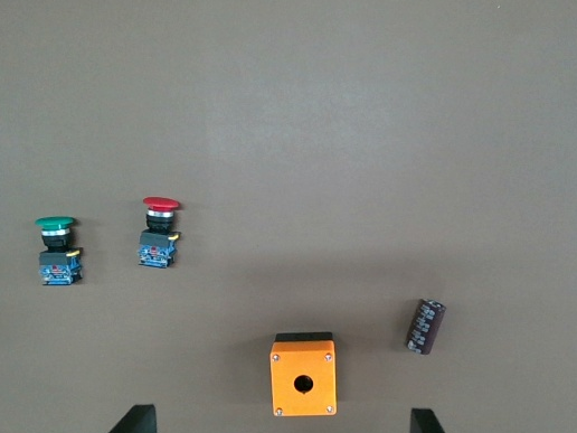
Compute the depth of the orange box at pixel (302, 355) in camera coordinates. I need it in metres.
0.484 metres

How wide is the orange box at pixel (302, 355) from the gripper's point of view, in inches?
2.8 inches

